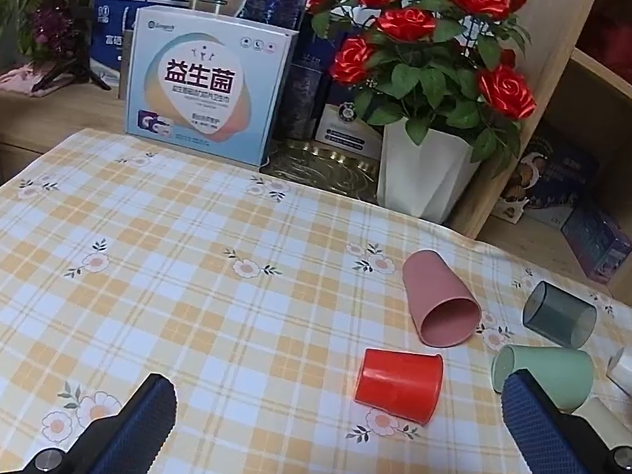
Suppose the robot wants the light green cup at 563,371 dead centre in its view. Should it rotate the camera left or right?
Right
If a finger tracing straight across the picture must touch the light green cup at 563,371 before the pink cup at 424,274, does it start from the left or right?
Right
Would a line sliding down from the top of the photo reach the light green cup at 563,371 before the pink cup at 424,274?
No
A hand reaching in from which edge of the photo is more likely to knock the pink cup at 424,274, right or left?
Right
